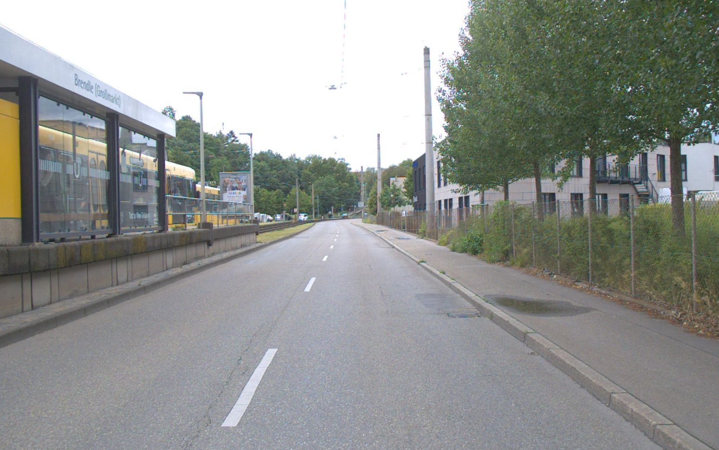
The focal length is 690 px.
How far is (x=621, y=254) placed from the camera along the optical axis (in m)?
12.4

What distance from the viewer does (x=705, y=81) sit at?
26.7 ft

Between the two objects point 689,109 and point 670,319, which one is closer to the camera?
point 670,319

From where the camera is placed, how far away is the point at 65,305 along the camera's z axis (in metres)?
10.5

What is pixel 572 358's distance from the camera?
692cm

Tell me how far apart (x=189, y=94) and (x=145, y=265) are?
27.5 feet

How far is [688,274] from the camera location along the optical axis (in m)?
9.41

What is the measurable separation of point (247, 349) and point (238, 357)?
50 cm

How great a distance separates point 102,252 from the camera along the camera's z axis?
40.5 ft

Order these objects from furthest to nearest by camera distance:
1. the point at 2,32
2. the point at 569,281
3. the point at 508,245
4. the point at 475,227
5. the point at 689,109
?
the point at 475,227 → the point at 508,245 → the point at 569,281 → the point at 689,109 → the point at 2,32

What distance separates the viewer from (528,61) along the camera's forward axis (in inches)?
569

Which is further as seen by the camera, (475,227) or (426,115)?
(426,115)

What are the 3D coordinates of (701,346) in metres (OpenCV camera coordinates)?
(3.59, 1.22, 7.26)

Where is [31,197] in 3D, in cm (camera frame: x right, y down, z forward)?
(-475, -38, 1012)

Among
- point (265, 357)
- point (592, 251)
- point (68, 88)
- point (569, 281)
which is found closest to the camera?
point (265, 357)

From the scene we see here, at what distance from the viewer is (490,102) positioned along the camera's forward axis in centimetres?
1925

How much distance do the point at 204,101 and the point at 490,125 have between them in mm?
9108

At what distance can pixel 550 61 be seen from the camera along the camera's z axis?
14.6 metres

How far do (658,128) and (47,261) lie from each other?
10.3 meters

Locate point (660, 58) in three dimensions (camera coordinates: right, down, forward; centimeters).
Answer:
(388, -204, 884)

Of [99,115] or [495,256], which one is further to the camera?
[495,256]

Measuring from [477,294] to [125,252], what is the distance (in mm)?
6819

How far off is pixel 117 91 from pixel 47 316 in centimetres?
542
